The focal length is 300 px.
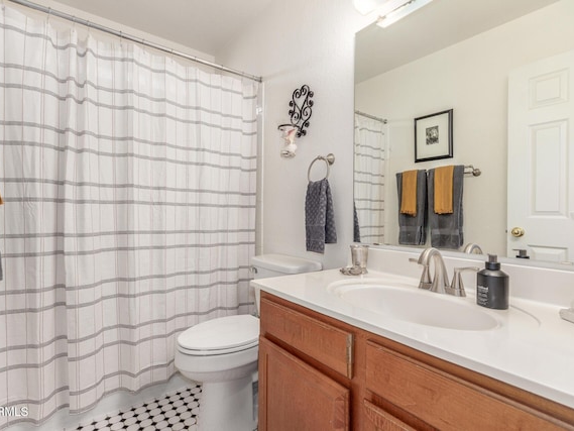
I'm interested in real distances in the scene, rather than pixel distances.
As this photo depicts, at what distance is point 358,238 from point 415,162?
1.40ft

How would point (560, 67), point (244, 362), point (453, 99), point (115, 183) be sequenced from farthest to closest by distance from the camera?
point (115, 183) > point (244, 362) > point (453, 99) > point (560, 67)

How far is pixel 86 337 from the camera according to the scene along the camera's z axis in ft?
4.67

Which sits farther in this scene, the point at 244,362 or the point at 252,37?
the point at 252,37

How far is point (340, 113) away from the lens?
152cm

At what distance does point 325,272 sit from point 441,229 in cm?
51

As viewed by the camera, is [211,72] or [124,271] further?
[211,72]

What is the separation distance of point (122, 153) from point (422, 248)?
153cm

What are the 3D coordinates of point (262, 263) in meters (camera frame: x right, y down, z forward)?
(-0.14, 0.27, 1.66)

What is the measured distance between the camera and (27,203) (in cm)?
131

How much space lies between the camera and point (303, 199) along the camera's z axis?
1746mm

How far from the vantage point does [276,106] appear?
193 cm

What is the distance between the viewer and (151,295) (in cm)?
164

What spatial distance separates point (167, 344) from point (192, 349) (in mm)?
549

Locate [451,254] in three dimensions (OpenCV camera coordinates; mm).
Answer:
(605, 145, 1109)

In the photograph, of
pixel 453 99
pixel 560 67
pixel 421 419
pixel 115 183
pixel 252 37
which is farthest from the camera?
pixel 252 37

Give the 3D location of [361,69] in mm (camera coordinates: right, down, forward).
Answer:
(350, -689, 1405)

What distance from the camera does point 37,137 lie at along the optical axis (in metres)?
1.32

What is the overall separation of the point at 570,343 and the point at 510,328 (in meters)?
0.10

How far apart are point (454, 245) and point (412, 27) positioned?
0.91 m

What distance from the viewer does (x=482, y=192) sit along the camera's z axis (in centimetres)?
104

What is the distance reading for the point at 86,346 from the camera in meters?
1.43
